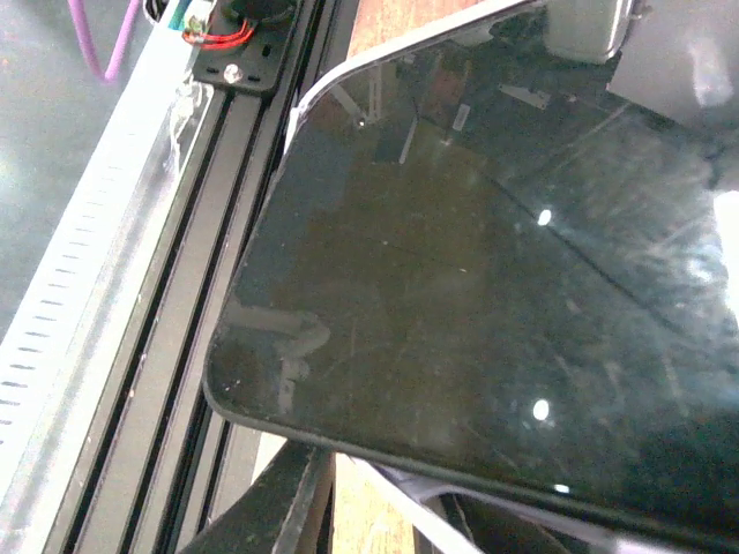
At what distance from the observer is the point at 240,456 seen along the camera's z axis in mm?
279

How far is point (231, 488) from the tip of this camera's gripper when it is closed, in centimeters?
21.6

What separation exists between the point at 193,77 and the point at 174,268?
171mm

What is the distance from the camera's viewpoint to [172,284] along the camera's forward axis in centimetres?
31.2

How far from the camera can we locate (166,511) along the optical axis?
26.1 centimetres

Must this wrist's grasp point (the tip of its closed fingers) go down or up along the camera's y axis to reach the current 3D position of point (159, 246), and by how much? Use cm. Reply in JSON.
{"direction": "up", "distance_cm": 5.6}

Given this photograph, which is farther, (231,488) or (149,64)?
(149,64)

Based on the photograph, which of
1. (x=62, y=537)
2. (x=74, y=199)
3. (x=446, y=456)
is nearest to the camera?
(x=446, y=456)

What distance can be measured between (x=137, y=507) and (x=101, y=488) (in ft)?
0.08

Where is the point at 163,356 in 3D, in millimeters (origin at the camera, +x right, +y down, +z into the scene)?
(-133, 52, 293)

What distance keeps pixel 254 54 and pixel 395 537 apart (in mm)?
386

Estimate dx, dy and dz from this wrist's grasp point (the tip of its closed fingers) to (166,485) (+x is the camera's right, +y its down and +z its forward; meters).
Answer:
(-0.121, 0.090, 0.171)

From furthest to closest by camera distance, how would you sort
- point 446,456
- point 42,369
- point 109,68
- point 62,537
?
1. point 109,68
2. point 42,369
3. point 62,537
4. point 446,456

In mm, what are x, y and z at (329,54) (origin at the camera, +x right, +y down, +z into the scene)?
(-35, -205, 413)

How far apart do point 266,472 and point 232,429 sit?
9.48 inches

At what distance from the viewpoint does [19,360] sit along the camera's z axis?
0.28 meters

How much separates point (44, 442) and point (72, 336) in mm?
65

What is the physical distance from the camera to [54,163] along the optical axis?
13.21 inches

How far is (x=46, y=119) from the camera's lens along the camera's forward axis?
1.146ft

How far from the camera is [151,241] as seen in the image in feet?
1.05

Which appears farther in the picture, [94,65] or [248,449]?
[94,65]

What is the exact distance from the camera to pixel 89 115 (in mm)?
355

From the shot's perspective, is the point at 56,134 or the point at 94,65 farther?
the point at 94,65

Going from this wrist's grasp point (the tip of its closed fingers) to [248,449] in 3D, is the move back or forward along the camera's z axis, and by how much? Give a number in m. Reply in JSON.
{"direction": "forward", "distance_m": 0.185}

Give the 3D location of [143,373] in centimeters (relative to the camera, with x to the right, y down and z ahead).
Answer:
(-14.4, 6.2, 28.8)

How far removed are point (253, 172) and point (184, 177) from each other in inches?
2.05

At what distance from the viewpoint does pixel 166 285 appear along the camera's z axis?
1.038 feet
